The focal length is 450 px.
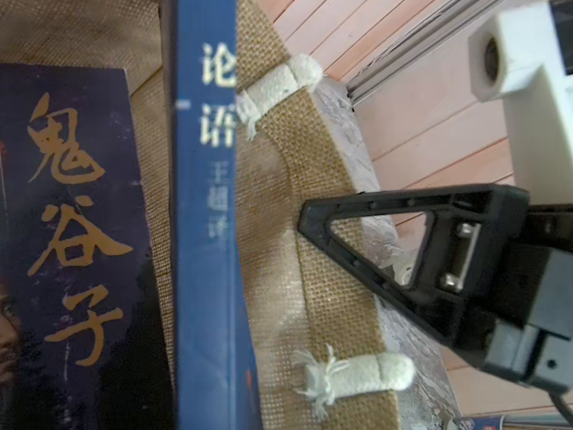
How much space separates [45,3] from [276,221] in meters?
0.137

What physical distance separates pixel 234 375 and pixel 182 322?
1.1 centimetres

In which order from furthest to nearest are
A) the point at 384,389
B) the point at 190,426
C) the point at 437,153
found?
the point at 437,153 > the point at 384,389 > the point at 190,426

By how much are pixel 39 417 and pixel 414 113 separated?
2.559 ft

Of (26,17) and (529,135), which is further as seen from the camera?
(529,135)

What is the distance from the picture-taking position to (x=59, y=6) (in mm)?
182

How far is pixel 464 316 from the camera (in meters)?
0.190

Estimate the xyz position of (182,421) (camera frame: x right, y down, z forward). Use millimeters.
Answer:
(-15, 28, 62)

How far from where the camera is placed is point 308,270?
0.205 m

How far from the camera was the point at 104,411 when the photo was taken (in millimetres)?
179

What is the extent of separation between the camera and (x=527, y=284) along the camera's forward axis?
175mm

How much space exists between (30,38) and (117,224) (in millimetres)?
91

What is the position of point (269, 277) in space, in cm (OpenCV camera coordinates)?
(-1.0, 2.7, 20.6)

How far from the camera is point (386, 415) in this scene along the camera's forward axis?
0.177 metres

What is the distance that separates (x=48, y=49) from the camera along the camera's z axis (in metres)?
0.202

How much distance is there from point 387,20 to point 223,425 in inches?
31.18

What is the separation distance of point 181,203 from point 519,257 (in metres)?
0.155

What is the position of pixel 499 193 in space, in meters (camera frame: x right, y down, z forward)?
(0.078, -0.007, 0.188)

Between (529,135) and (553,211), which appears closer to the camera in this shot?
(553,211)

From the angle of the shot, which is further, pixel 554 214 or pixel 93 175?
pixel 93 175

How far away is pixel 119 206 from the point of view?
0.212 meters

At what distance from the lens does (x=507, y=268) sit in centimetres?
18.5

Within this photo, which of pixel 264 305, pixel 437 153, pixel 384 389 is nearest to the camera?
pixel 384 389
